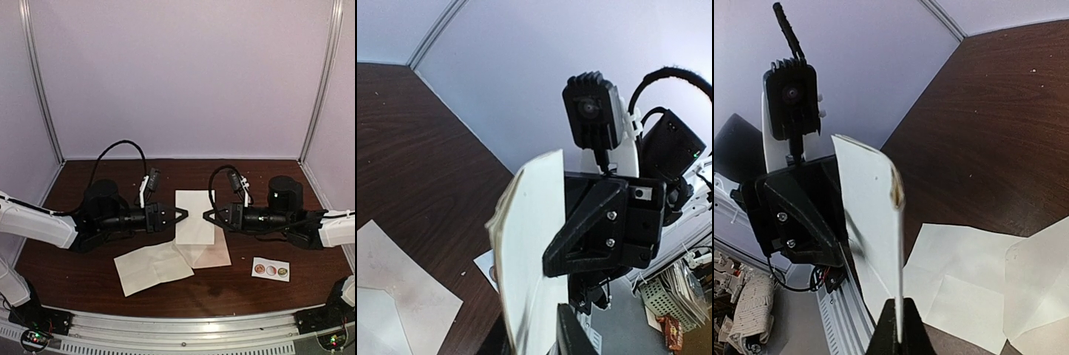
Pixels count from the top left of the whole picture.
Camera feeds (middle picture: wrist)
[INFO] the letter at (528,244) offset from the fingertips along pointing direction (centimetres): 2
